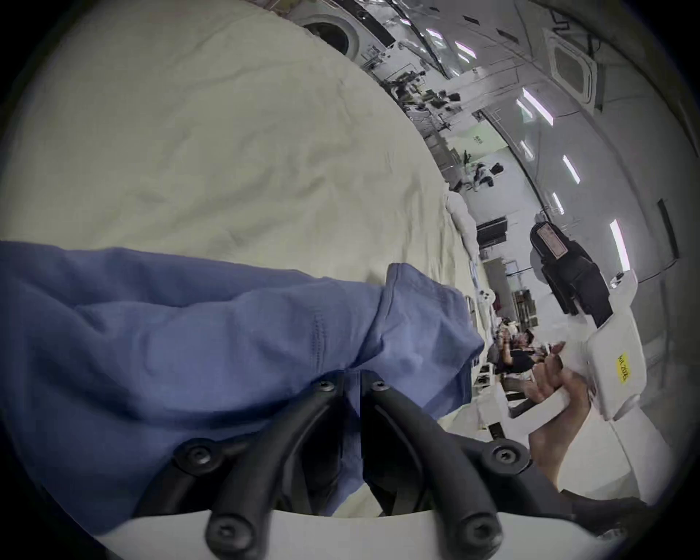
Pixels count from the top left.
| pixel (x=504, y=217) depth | 397 centimetres |
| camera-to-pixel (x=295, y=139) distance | 15 centimetres |
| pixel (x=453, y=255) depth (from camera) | 42 centimetres |
